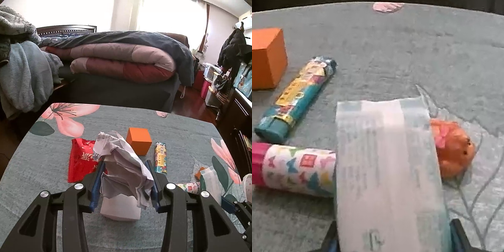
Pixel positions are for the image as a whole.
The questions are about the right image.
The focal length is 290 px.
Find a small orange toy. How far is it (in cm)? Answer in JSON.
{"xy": [454, 147], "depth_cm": 14.1}
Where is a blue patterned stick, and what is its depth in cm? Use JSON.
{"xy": [298, 98], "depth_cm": 17.6}
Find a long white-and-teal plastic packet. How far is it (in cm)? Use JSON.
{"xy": [390, 199], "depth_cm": 10.5}
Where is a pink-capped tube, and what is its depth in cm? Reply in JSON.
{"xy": [292, 168], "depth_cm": 12.9}
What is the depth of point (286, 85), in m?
0.201
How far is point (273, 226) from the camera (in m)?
0.133
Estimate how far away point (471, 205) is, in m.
0.140
